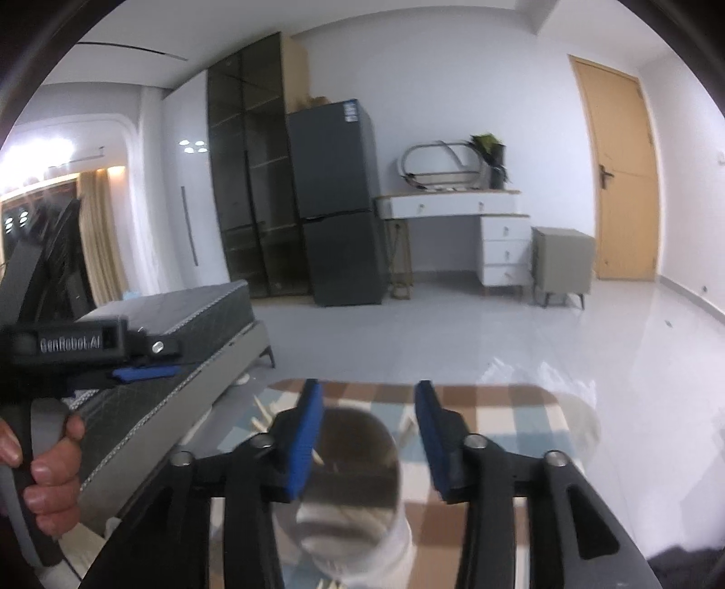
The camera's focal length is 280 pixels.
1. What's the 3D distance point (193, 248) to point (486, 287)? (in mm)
About 2513 mm, straight-line.
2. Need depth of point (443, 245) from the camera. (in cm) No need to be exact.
About 220 cm.
